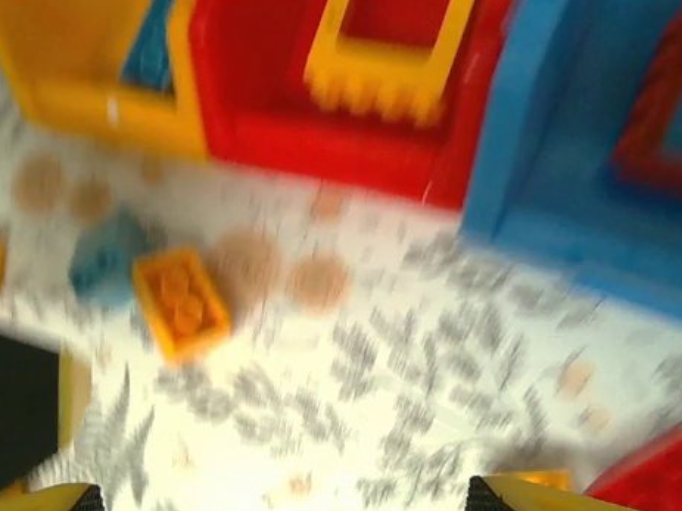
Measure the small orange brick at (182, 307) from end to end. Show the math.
Physical span ≈ 5.3 cm
Edge pixels: (155, 253), (204, 350)
Span in the image = √((204 - 155)² + (350 - 253)²) = 109 px
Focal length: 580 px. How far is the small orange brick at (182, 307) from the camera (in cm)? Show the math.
Depth = focal length · physical span / span in the image = 580 · 5.3 / 109 = 28.2 cm
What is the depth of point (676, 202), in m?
0.233
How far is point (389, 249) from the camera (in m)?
0.272
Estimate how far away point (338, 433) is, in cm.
26.9
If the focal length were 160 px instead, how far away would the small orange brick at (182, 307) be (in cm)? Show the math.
Depth = focal length · physical span / span in the image = 160 · 5.3 / 109 = 7.8 cm
